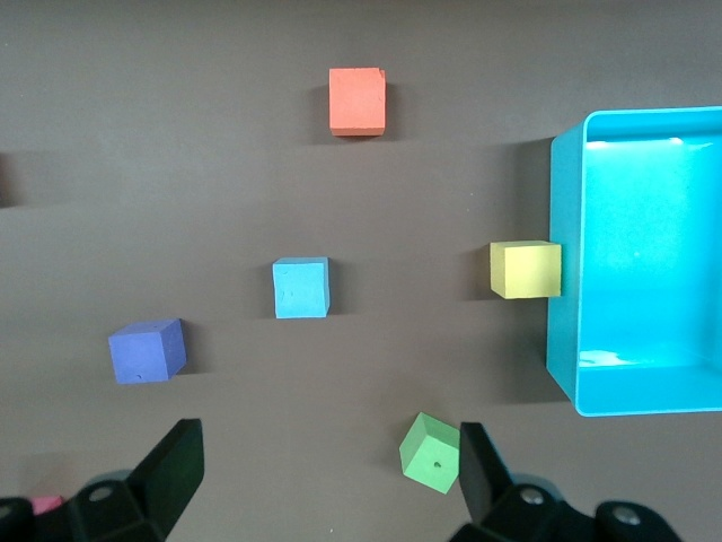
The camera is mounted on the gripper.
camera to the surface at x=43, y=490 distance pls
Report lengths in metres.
Looks like 0.597 metres.
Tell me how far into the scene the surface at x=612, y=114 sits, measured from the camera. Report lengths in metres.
It's about 0.419 metres away.
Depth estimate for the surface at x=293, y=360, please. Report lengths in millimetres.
Approximately 568 millimetres.
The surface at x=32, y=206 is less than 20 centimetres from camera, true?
Nope
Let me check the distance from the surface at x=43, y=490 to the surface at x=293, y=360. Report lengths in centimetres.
That's roughly 39.8 centimetres.
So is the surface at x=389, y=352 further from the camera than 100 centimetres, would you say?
Nope
